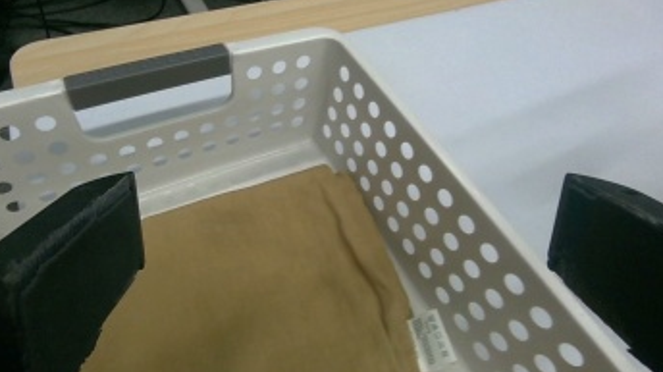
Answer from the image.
**Question:** Say the depth of the grey handle bar at (147, 76). Report lengths in cm.
**Answer:** About 19.8cm.

**Question:** Before I do anything, I need to know how wide the grey handle bar at (147, 76) is. Report lengths in cm.
**Answer:** About 1.4cm.

**Question:** Can u tell how long the grey handle bar at (147, 76) is
Report lengths in cm.
**Answer:** About 7.6cm.

